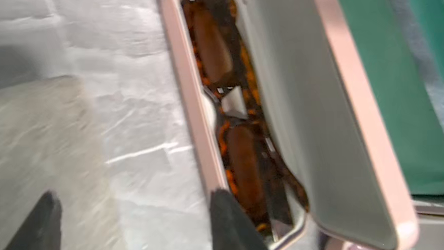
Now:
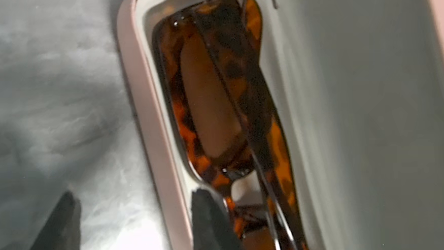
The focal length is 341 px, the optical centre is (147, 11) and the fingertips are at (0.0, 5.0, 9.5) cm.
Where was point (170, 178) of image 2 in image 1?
[192, 86]
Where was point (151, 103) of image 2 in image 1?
[181, 42]
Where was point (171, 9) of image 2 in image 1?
out of view
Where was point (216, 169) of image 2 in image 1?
[214, 88]
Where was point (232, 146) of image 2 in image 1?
[223, 78]
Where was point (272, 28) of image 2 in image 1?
[242, 13]
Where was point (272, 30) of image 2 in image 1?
[242, 14]
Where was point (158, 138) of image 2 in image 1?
[185, 62]
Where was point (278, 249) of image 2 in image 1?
[252, 136]
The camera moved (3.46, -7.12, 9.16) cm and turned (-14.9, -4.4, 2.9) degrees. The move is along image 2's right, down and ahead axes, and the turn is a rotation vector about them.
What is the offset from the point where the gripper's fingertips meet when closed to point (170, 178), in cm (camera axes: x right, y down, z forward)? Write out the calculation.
Match in image 1: (192, 86)
Lens distortion: small
With the camera's turn undone = (192, 86) rotated by (14.9, 4.4, -2.9) degrees = (219, -6)
Disparity in y = -6 - 178 = -184 px
Pixels from centre = -6 - 11 = -17 px
Depth = (focal length · move down - pixels from centre · move ahead) / disparity = (341 · (-7.12) - (-17) · 9.16) / (-184) = (-2427.92 - (-155.72)) / (-184) = -2272.2 / (-184) = 12.3 cm
Right of the camera ≈ 0.8 cm
Down from the camera ≈ 5.6 cm
Offset = (right, down, depth) - fingertips = (0.8, 5.6, 12.3) - (0.0, 5.0, 9.5) = (0.8, 0.6, 2.8) cm
Between the fingers? no
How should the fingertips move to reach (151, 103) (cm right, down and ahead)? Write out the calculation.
Match in image 1: (181, 42)
Lens distortion: small
With the camera's turn undone = (181, 42) rotated by (14.9, 4.4, -2.9) degrees = (208, -50)
Disparity in y = -50 - 103 = -153 px
Pixels from centre = -50 - 11 = -61 px
Depth = (focal length · move down - pixels from centre · move ahead) / disparity = (341 · (-7.12) - (-61) · 9.16) / (-153) = (-2427.92 - (-558.76)) / (-153) = -1869.16 / (-153) = 12.2 cm
Right of the camera ≈ 0.1 cm
Down from the camera ≈ 3.1 cm
Offset = (right, down, depth) - fingertips = (0.1, 3.1, 12.2) - (0.0, 5.0, 9.5) = (0.1, -1.9, 2.7) cm
Between the fingers? no
